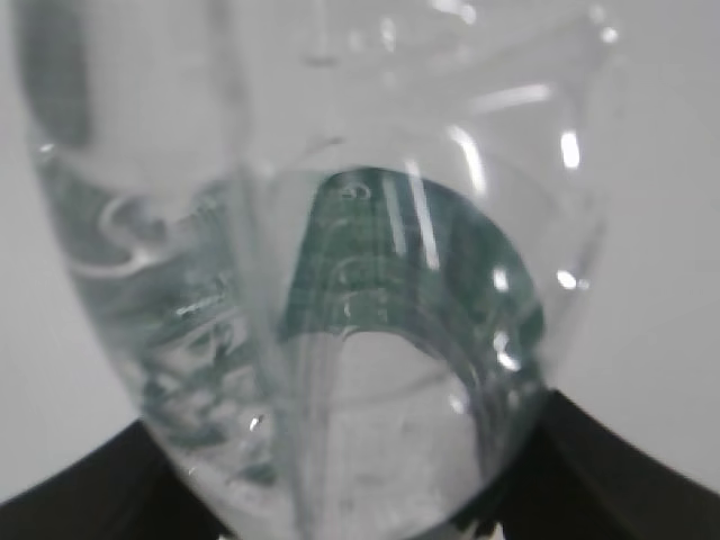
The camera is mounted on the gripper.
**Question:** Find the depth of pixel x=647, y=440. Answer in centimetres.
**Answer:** Maybe 25.0 centimetres.

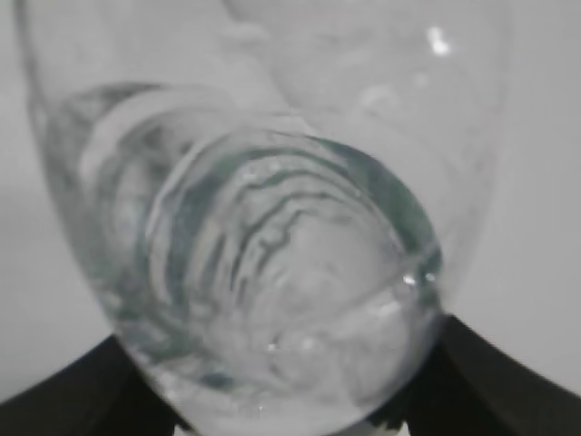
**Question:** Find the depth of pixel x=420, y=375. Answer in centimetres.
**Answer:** Maybe 9.5 centimetres.

